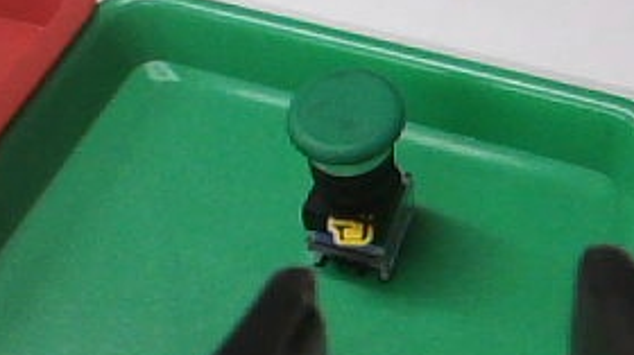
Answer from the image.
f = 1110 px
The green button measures 3.7 cm across.
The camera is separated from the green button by 35.5 cm.
